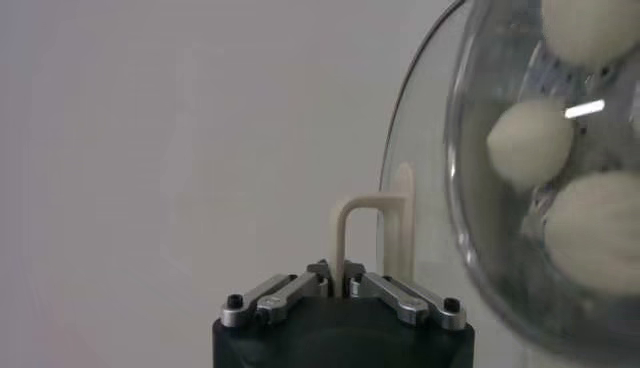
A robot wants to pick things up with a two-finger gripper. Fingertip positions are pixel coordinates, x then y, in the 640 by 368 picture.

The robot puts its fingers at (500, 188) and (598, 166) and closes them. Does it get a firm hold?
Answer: No

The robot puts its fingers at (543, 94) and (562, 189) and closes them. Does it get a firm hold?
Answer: Yes

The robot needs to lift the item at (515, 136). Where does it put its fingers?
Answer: [[527, 200], [546, 92]]

